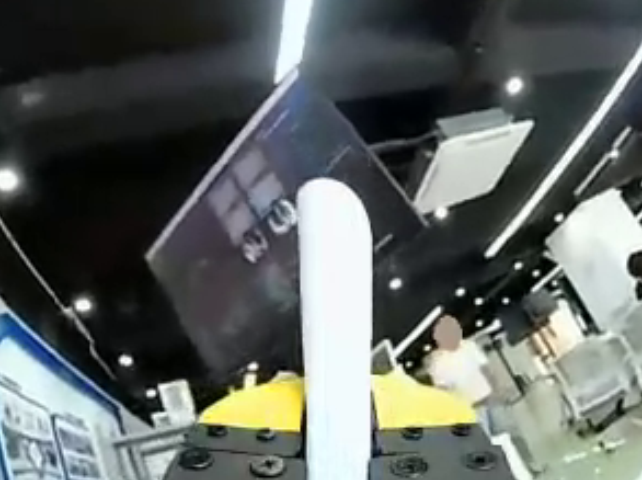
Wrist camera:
The estimated depth of the spot at (x=29, y=380) from the camera is 2.68 m.
The real-world distance between the spot at (x=29, y=380) and the spot at (x=526, y=213) is approximately 5.16 m.
The spot at (x=185, y=99) sits 2.44 m from the camera.
The spot at (x=33, y=417) and the spot at (x=568, y=99) sit about 4.93 m from each other.
Measured from the camera, the farther of the spot at (x=33, y=417) and the spot at (x=526, y=213) is the spot at (x=526, y=213).
The spot at (x=242, y=33) is at a depth of 2.24 m.
Between the spot at (x=568, y=99) and the spot at (x=382, y=5), the one that lies farther from the camera is the spot at (x=568, y=99).
